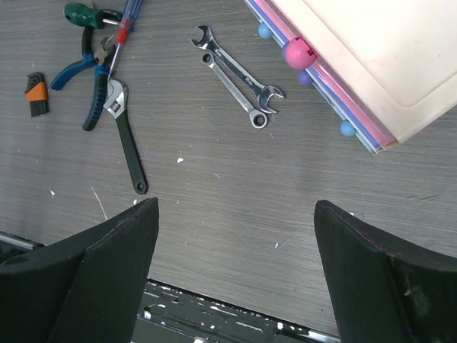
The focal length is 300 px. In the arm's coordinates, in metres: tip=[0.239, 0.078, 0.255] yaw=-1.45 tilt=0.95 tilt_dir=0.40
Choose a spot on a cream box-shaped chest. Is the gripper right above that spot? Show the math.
Cream box-shaped chest: pixel (381, 36)
Going straight down, the gripper lands at: (307, 187)
Error right in the picture: about 0.068 m
Error up in the picture: about 0.075 m
Picture right, in the arm's axes = (cos(yaw), sin(yaw)) = (cos(-1.45), sin(-1.45)) = (0.121, -0.993)
Picture up, in the arm's axes = (-sin(yaw), cos(yaw)) = (0.993, 0.121)
Move = error right * picture right + error up * picture up = 0.068 * (0.121, -0.993) + 0.075 * (0.993, 0.121) = (0.083, -0.058) m
Target = tip + move = (0.239, 0.078) + (0.083, -0.058) = (0.322, 0.020) m
Length of the move = sqrt(0.083^2 + (-0.058)^2) = 0.101 m
Lined up (within 0.02 m)? 0.101 >= 0.02, so no
